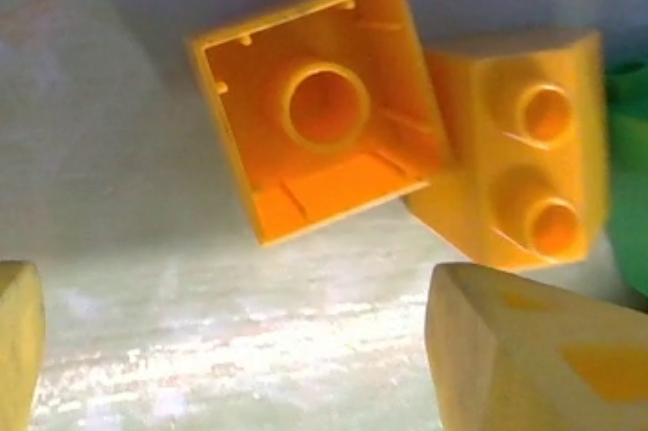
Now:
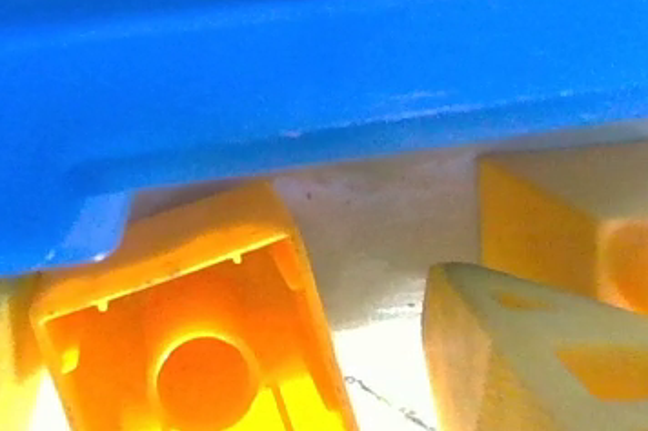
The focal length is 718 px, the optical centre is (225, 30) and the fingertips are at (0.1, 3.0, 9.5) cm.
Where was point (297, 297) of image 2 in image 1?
[399, 35]
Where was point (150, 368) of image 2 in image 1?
[283, 94]
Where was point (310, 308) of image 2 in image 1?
[409, 42]
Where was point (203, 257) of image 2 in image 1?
[324, 0]
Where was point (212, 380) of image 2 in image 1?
[326, 111]
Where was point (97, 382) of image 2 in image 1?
[240, 108]
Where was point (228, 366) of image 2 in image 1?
[340, 99]
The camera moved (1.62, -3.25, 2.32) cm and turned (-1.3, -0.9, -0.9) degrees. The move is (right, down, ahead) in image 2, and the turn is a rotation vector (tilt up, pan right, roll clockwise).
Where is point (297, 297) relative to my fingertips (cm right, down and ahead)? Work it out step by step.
Match in image 1: (399, 35)
Lens distortion: small
Without the rotation = (399, 35) rotated by (1.3, 0.9, 0.9) degrees = (411, 22)
Disparity in y = 22 − 297 = -275 px
Pixels from centre = 22 − 30 = -8 px
Depth = (focal length × move down − pixels from centre × move ahead) ÷ disparity = (718 × (-3.25) − (-8) × 2.32) ÷ (-275) = (-2333.5 − (-18.56)) ÷ (-275) = -2314.94 ÷ (-275) = 8.4 cm
Right of the camera = (x − centre x) × depth ÷ focal length = (297 − 225) × 8.4 ÷ 718 = 0.8 cm
Down from the camera = (y − centre y) × depth ÷ focal length = (297 − 30) × 8.4 ÷ 718 = 3.1 cm
From the fingertips = (right, down, depth) − fingertips = (0.8, 3.1, 8.4) − (0.1, 3.0, 9.5) = (0.7, 0.1, -1.1) cm
Between the fingers? yes
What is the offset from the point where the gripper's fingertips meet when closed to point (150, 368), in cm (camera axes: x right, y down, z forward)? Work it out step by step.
Match in image 1: (283, 94)
Lens distortion: small
Without the rotation = (283, 94) rotated by (1.3, 0.9, 0.9) degrees = (293, 79)
Disparity in y = 79 − 368 = -289 px
Pixels from centre = 79 − 30 = 49 px
Depth = (focal length × move down − pixels from centre × move ahead) ÷ disparity = (718 × (-3.25) − 49 × 2.32) ÷ (-289) = (-2333.5 − 113.68) ÷ (-289) = -2447.18 ÷ (-289) = 8.5 cm
Right of the camera = (x − centre x) × depth ÷ focal length = (150 − 225) × 8.5 ÷ 718 = -0.9 cm
Down from the camera = (y − centre y) × depth ÷ focal length = (368 − 30) × 8.5 ÷ 718 = 4.0 cm
From the fingertips = (right, down, depth) − fingertips = (-0.9, 4.0, 8.5) − (0.1, 3.0, 9.5) = (-1.0, 1.0, -1.0) cm
Between the fingers? yes
